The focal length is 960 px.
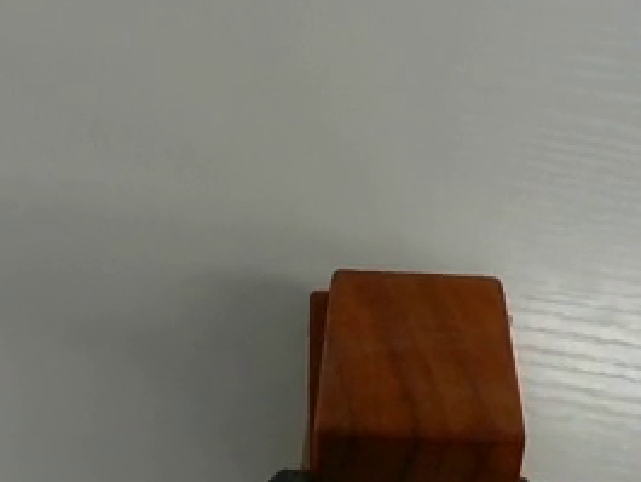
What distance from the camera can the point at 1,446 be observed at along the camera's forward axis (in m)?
0.280

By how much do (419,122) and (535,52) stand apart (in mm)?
38

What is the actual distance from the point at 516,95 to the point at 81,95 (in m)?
0.124

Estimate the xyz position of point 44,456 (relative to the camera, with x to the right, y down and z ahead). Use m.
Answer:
(-0.079, 0.062, 0.278)

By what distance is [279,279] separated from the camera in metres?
0.274

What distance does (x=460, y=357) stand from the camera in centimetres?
14.6

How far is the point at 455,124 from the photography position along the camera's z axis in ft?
0.893

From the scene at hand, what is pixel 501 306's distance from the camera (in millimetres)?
158

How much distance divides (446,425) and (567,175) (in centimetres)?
14.9

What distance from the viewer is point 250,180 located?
0.914 feet

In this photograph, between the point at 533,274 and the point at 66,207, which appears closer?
the point at 533,274

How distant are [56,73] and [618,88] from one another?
160mm

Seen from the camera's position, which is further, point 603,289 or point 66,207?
point 66,207

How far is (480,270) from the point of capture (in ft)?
0.875

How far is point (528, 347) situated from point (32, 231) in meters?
0.146

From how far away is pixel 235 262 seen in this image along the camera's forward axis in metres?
0.276

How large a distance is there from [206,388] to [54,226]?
0.064 meters

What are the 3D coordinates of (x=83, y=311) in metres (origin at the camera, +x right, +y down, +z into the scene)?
(-0.067, 0.021, 0.281)

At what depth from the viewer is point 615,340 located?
25.9 cm

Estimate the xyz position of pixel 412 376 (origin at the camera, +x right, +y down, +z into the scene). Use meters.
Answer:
(0.014, 0.021, 0.143)
